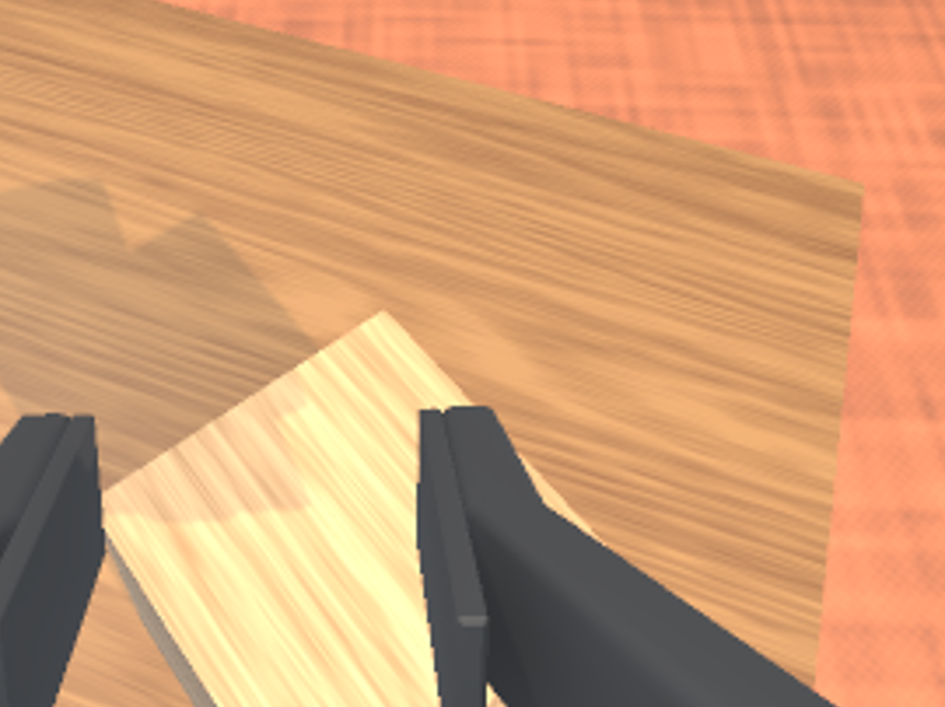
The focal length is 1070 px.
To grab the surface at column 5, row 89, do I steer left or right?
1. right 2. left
2. left
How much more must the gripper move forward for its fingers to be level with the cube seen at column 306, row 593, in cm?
2.0 centimetres
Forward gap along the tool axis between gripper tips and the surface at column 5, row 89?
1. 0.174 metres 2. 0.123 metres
1. 0.174 metres
